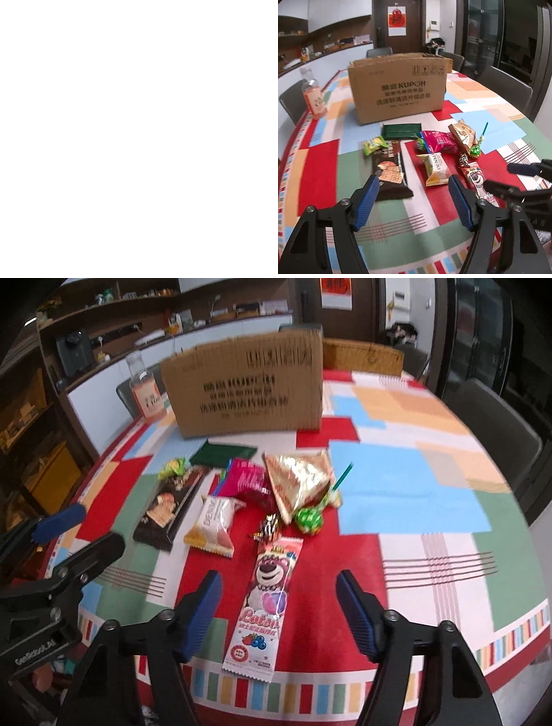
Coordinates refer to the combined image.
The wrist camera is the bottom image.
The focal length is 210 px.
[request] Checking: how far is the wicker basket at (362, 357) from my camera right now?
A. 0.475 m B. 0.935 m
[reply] A
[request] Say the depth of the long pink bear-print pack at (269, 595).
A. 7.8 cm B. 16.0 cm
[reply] B
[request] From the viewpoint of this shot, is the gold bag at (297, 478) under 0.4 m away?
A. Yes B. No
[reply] A
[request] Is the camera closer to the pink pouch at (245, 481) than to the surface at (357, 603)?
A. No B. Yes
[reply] A
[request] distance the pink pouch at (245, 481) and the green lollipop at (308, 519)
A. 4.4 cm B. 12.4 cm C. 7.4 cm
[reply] C
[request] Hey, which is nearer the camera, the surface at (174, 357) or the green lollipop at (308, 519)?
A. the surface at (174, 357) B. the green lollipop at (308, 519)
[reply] B
